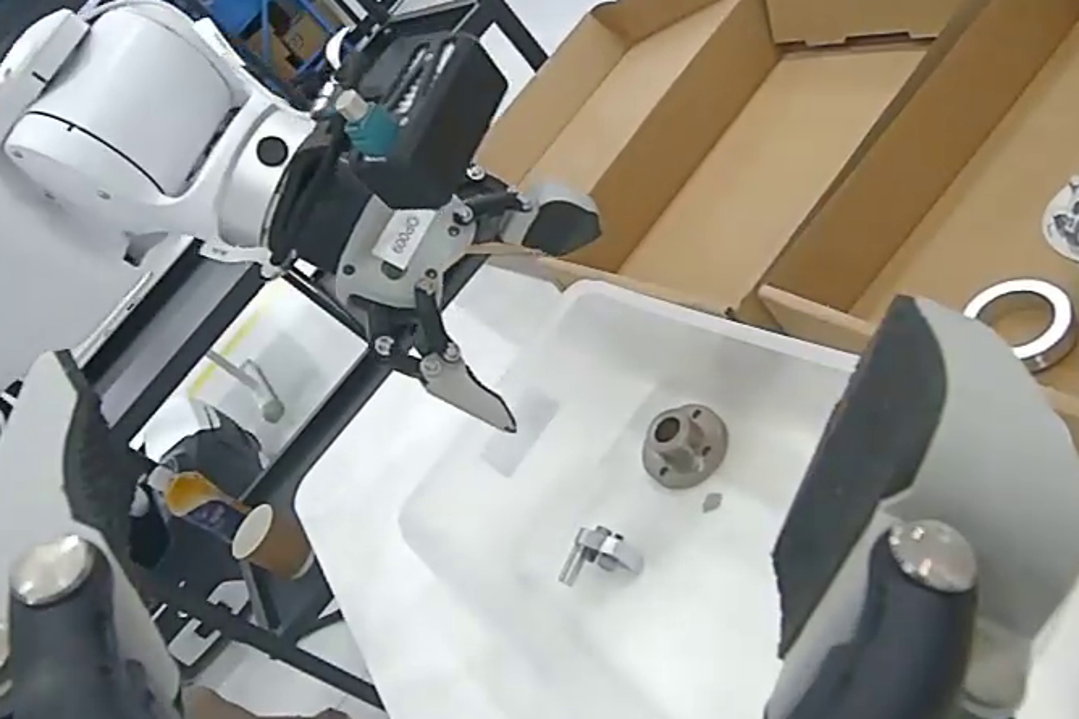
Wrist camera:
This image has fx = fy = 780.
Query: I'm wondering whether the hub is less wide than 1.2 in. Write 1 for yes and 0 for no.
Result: 0
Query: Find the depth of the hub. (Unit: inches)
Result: About 17.9 in
